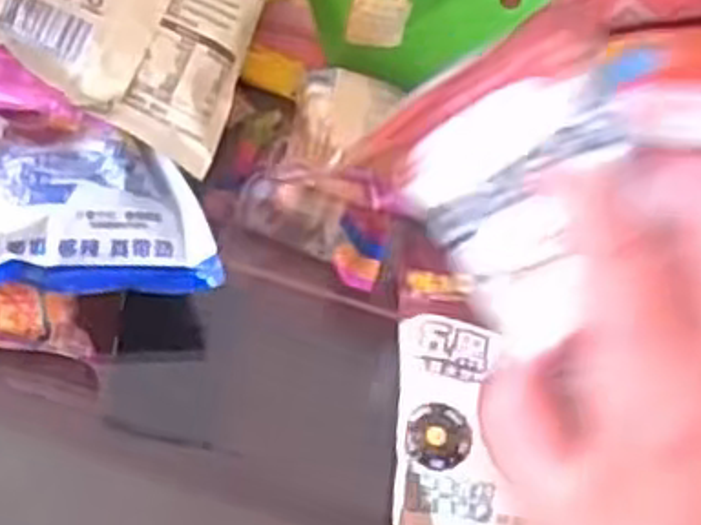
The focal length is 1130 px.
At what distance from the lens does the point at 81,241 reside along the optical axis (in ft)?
1.173

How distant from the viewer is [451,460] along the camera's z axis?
37.1 cm

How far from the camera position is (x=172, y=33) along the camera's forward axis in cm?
36.2

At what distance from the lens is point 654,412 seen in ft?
0.940

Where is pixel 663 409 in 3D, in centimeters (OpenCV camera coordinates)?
(7.2, 3.4, 28.5)

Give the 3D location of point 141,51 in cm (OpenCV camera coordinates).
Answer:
(-6.7, -6.8, 35.3)

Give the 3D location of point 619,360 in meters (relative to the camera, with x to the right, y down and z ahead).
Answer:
(0.065, 0.024, 0.297)

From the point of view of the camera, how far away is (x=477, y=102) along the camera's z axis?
34.3 centimetres

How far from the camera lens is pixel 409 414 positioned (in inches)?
14.80

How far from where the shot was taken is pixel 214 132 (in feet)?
1.194

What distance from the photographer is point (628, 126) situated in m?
0.327

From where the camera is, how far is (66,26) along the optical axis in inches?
13.70
